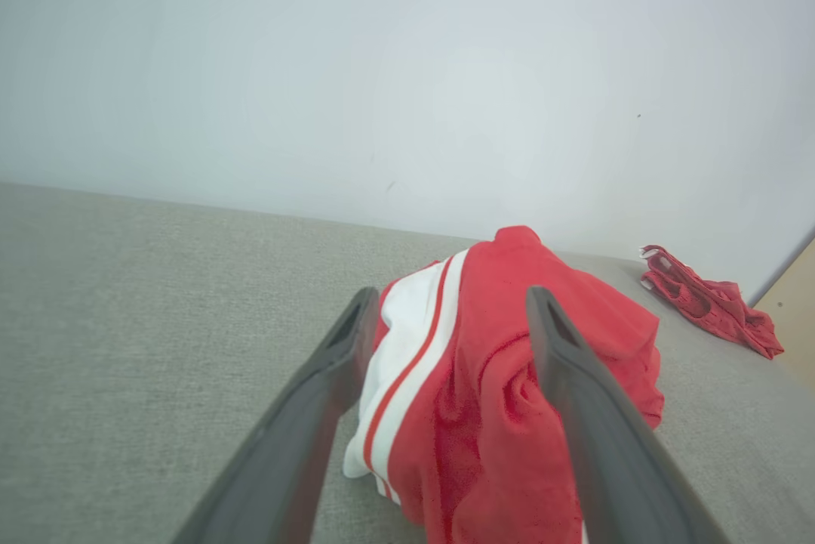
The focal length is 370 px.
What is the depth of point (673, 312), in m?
0.477
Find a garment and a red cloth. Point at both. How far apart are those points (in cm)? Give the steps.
Garment: pixel (459, 446), depth: about 14.1 cm
Red cloth: pixel (707, 301), depth: about 43.6 cm
Gap in the image plane: about 31.2 cm
Depth gap = 43.6 - 14.1 = 29.5 cm
Distance = sqrt(gap in the image plane^2 + depth gap^2) = sqrt(31.2^2 + 29.5^2) = 42.9 cm
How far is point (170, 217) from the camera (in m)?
0.296
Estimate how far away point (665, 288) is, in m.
0.477
